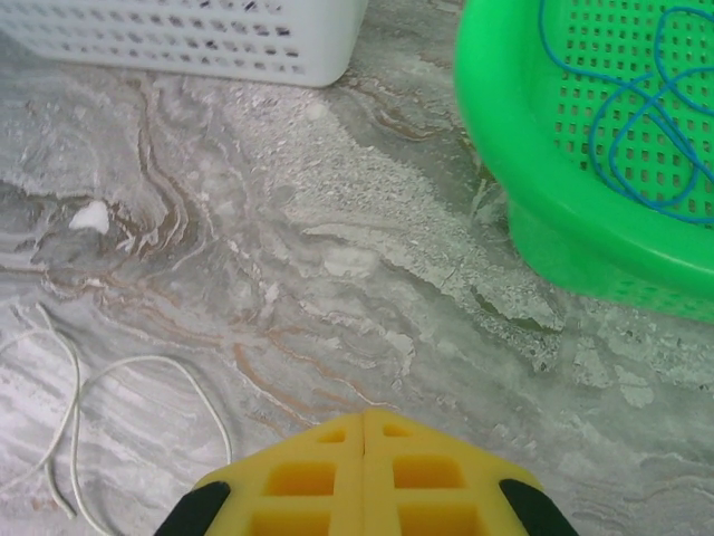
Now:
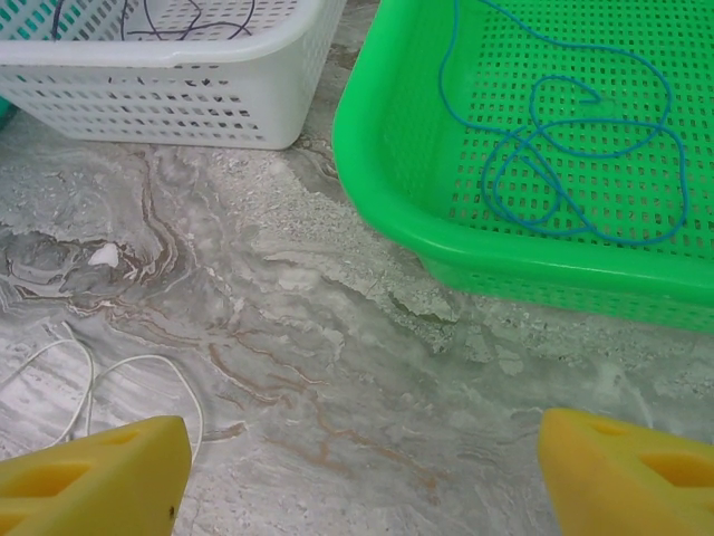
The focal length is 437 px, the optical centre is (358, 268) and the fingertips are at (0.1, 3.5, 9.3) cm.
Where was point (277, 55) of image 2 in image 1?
out of view
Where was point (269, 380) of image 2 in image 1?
[316, 398]
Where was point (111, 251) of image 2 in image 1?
[99, 212]
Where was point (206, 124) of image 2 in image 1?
[227, 46]
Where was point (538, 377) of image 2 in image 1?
[673, 412]
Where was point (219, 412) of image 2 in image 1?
[251, 439]
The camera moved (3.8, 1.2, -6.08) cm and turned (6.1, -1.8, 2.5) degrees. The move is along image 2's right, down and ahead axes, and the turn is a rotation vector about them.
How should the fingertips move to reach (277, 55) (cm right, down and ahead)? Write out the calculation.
Same point in image 1: out of view, so can't triangulate
Estimated depth ≈ 22.2 cm
Right of the camera = (x − centre x) × depth ÷ focal length = (277 − 358) × 22.2 ÷ 437 = -4.1 cm
Down from the camera = (y − centre y) × depth ÷ focal length = (55 − 268) × 22.2 ÷ 437 = -10.8 cm
Offset = (right, down, depth) − fingertips = (-4.1, -10.8, 22.2) − (0.1, 3.5, 9.3) = (-4.2, -14.3, 12.9) cm
Between the fingers? no
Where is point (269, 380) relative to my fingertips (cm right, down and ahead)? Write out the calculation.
Same point in image 1: (316, 398)
Lens distortion: small
Without the rotation = (316, 398) rotated by (-6.1, 1.8, -2.5) degrees = (335, 452)
Disparity in y = 452 − 380 = 72 px
Pixels from centre = 452 − 268 = 184 px
Depth = (focal length × move down − pixels from centre × move ahead) ÷ disparity = (437 × 1.2 − 184 × (-6.08)) ÷ 72 = (524.4 − (-1118.72)) ÷ 72 = 1643.12 ÷ 72 = 22.8 cm
Right of the camera = (x − centre x) × depth ÷ focal length = (269 − 358) × 22.8 ÷ 437 = -4.6 cm
Down from the camera = (y − centre y) × depth ÷ focal length = (380 − 268) × 22.8 ÷ 437 = 5.8 cm
Offset = (right, down, depth) − fingertips = (-4.6, 5.8, 22.8) − (0.1, 3.5, 9.3) = (-4.7, 2.3, 13.5) cm
Between the fingers? no
